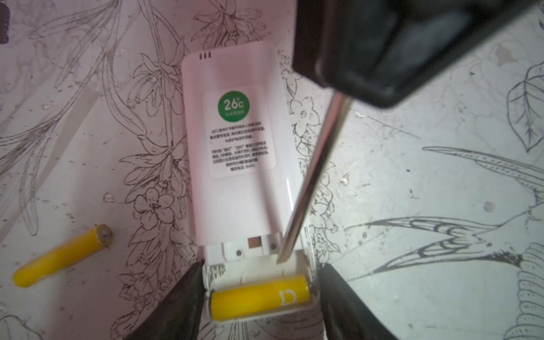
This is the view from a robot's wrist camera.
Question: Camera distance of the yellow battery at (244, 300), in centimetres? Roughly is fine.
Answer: About 9 cm.

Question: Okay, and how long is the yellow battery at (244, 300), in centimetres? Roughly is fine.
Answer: About 4 cm.

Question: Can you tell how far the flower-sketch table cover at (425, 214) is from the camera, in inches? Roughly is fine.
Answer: About 4 in.

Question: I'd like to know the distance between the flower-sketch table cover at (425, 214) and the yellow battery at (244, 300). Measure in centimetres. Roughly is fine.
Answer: About 10 cm.

